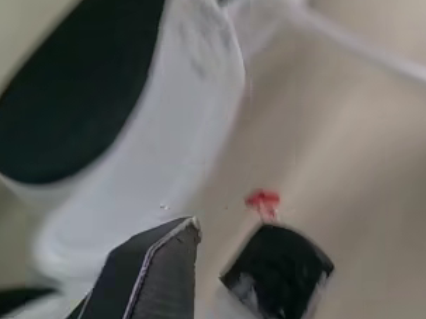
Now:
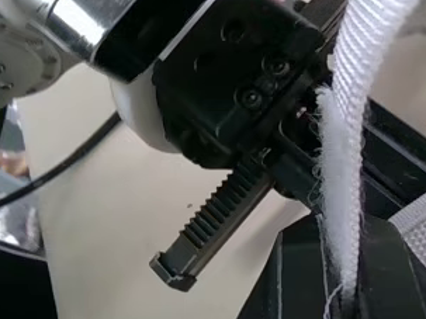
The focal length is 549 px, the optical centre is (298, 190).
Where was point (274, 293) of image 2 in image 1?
on the gripper
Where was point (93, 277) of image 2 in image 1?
out of view
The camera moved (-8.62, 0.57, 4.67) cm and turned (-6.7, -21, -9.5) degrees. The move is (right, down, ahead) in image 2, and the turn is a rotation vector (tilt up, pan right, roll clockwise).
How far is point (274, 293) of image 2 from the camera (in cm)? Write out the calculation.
In image 1: it moves with the camera, so can't triangulate
Depth by eye ≈ 7.1 cm
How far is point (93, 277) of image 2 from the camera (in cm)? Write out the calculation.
In image 1: out of view, so can't triangulate
Depth by eye ≈ 24.4 cm
